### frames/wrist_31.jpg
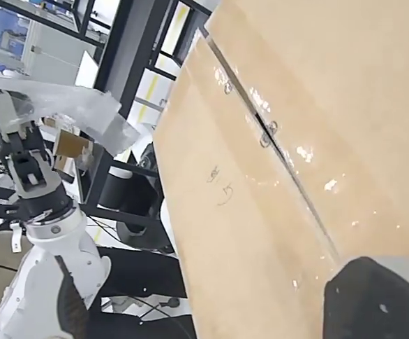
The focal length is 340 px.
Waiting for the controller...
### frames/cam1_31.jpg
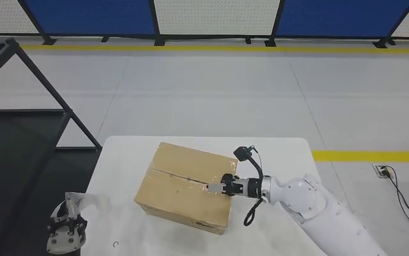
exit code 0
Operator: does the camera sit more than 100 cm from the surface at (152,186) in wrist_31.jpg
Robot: Yes.
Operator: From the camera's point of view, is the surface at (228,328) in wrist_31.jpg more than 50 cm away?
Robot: No.
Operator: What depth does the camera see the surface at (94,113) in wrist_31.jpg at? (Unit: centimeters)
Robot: 43.6 cm.
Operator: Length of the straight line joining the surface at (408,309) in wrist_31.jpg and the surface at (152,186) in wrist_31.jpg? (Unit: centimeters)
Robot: 163.9 cm.
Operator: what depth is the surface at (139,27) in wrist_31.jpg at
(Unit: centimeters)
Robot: 80.0 cm.
